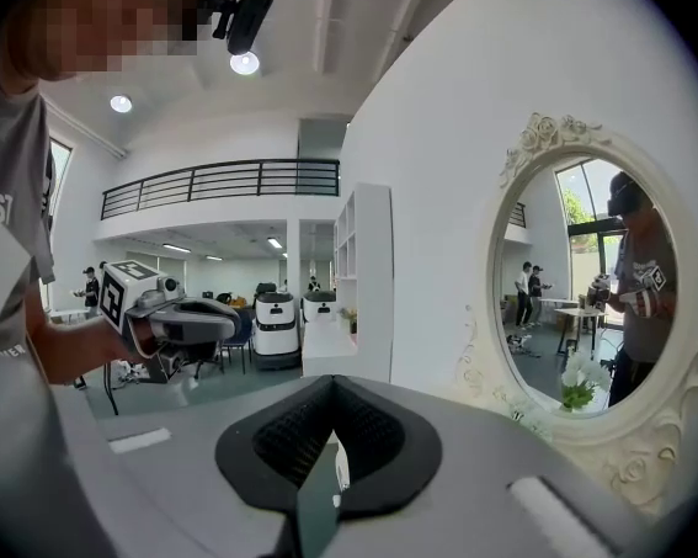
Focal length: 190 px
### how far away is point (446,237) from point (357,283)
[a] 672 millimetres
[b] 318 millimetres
[a]

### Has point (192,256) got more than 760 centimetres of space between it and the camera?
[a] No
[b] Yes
[a]

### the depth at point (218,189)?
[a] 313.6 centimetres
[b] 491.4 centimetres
[a]

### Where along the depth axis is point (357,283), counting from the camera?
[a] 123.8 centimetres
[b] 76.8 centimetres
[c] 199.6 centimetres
[a]

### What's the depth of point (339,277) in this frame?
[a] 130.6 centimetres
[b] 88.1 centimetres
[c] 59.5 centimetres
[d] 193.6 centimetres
[d]

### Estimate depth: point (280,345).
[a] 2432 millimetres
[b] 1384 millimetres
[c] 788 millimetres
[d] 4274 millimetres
[a]

